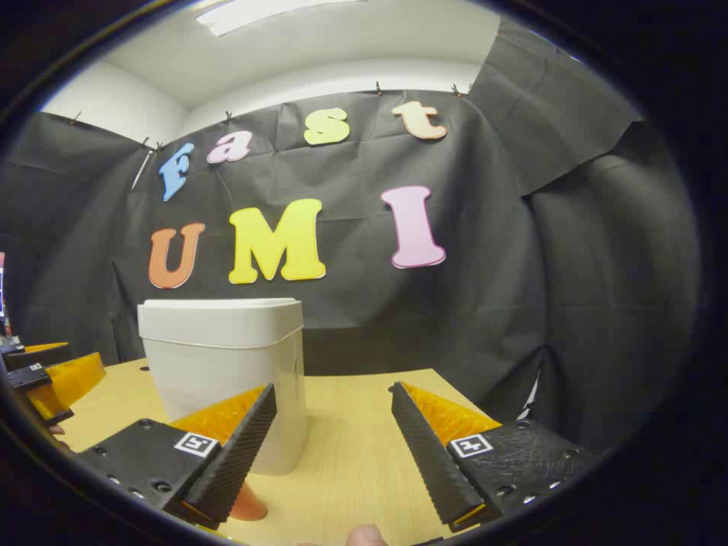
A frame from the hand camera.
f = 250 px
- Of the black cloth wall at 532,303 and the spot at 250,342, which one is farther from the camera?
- The black cloth wall at 532,303
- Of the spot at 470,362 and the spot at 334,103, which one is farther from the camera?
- The spot at 334,103
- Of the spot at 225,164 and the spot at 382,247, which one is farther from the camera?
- The spot at 225,164
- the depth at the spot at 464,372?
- 26.8 inches
